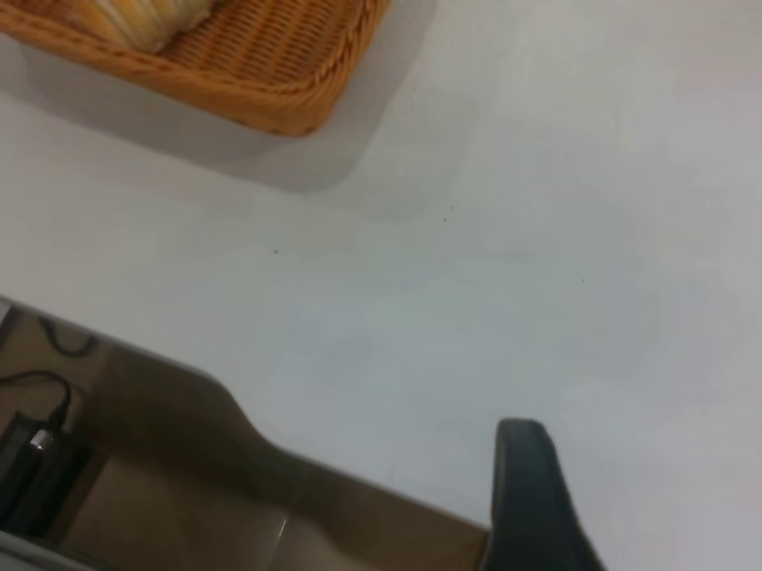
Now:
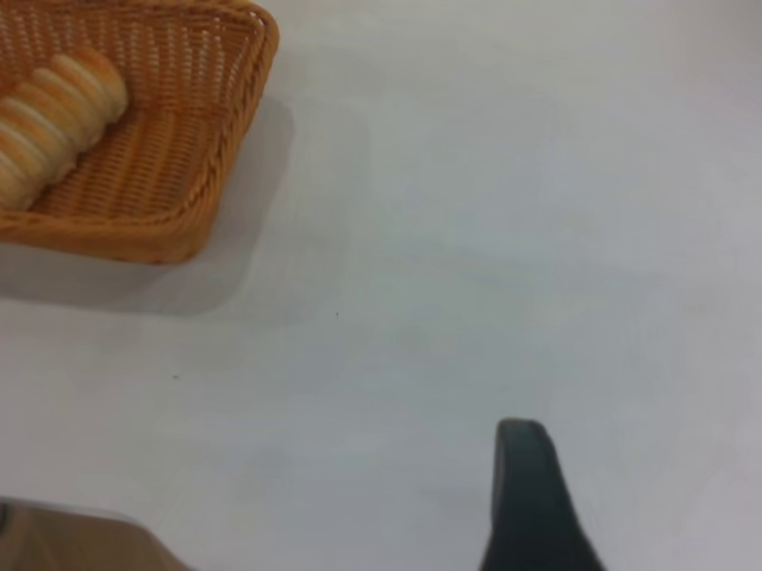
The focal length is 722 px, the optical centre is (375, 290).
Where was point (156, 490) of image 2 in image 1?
[242, 357]
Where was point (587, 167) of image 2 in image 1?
[751, 107]
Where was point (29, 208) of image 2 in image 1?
[158, 52]
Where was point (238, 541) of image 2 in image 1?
[311, 422]
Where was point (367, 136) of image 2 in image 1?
[514, 31]
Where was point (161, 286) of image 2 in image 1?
[275, 156]
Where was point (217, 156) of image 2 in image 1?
[356, 30]
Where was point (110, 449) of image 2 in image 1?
[204, 308]
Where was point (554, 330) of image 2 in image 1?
[672, 279]
